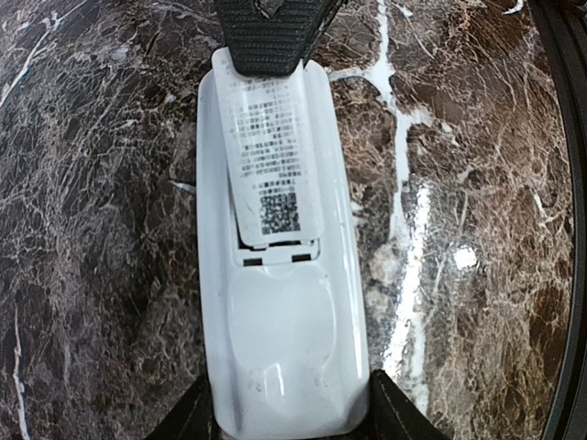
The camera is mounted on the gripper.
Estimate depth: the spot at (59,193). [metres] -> ~0.115 m
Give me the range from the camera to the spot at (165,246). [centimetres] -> ~10.9 cm
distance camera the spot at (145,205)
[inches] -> ~4.4 in
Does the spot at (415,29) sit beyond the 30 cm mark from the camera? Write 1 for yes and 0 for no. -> 0
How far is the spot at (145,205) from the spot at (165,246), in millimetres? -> ~19 mm
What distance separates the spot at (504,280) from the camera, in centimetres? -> ~10.3 cm
